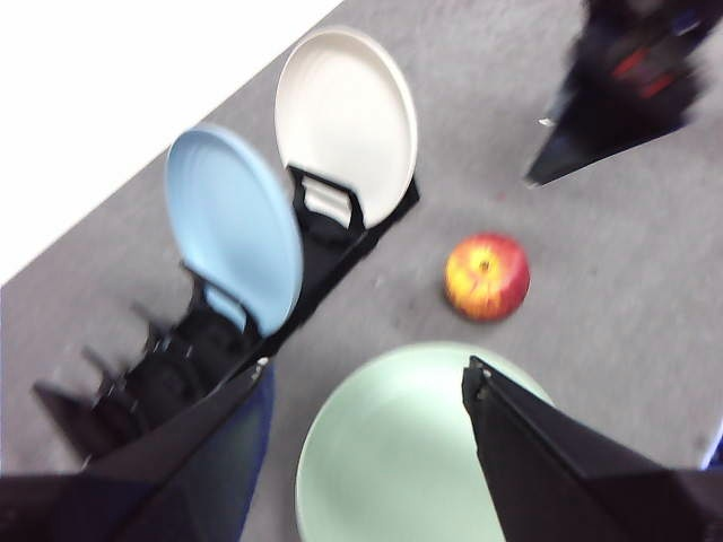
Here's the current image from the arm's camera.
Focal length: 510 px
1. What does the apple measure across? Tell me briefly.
The breadth of the apple is about 7.0 cm.
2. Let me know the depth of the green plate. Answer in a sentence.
By my estimate, the green plate is 41.0 cm from the camera.
